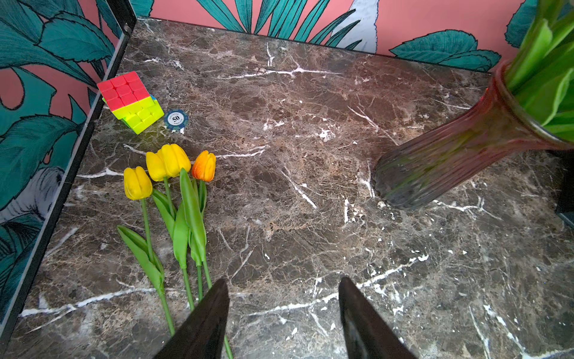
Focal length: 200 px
Is nudging the poker chip at (176, 118) to the left in the camera frame the way to close the gap between it and the gripper? Format: JSON
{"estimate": "no"}
Were the poker chip at (176, 118) exchanged with an item placed at the very middle of the picture, in which direction, right or left, would the item be carried? Format: JSON
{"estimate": "left"}
